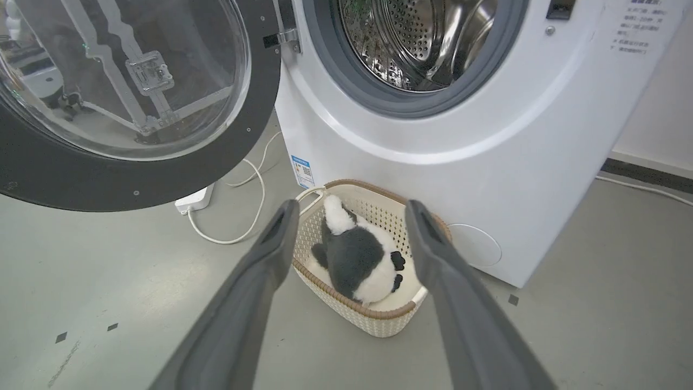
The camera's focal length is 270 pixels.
Determine whether pixel x=235, y=234 is located at a distance greater than 50 inches from the camera.
(A) No
(B) Yes
(A) No
depth check: pixel x=404, y=314 vs the steel drum @ x=422, y=38, which is farther
(A) pixel x=404, y=314
(B) the steel drum @ x=422, y=38
(B) the steel drum @ x=422, y=38
How far away from the viewer does pixel x=606, y=56 sit?
(A) 26.9 inches
(B) 9.7 inches
(C) 44.7 inches
(D) 16.2 inches
(B) 9.7 inches
Is it the case that pixel x=498, y=53 lies farther from the camera than pixel x=550, y=270?
(A) Yes
(B) No
(B) No
For this image, determine the depth of pixel x=495, y=210.
(A) 32.4 inches
(B) 16.9 inches
(C) 8.8 inches
(B) 16.9 inches
